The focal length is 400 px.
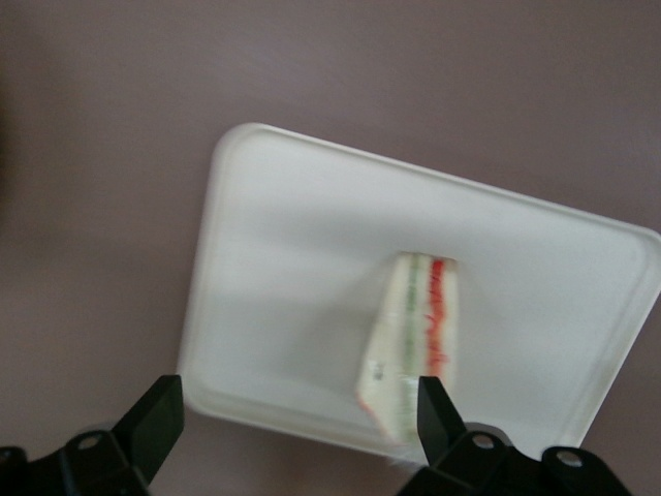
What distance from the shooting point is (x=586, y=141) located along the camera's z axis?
0.305 metres

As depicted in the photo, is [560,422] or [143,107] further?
[560,422]

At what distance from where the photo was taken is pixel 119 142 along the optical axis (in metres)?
0.317

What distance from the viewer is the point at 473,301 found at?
0.342 meters

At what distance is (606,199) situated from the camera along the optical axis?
316 mm

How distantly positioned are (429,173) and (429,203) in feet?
0.078

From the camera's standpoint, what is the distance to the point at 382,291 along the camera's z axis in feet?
1.121

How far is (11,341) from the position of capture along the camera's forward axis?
0.370 m

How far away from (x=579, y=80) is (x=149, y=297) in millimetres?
387

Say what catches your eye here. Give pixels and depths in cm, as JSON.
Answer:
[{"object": "cream tray", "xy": [290, 238], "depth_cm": 33.1}, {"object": "sandwich", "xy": [413, 331], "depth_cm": 33.9}]

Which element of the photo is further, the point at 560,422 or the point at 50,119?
the point at 560,422

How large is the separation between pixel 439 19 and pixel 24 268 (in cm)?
39.7

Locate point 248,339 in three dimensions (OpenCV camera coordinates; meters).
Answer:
(-0.076, 0.077, 0.357)

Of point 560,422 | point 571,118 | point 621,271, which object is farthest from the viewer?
point 560,422

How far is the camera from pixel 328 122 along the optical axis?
0.308m

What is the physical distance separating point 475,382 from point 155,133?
34.6cm

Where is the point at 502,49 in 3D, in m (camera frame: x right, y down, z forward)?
(0.123, -0.149, 0.290)

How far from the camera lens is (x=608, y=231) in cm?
32.2
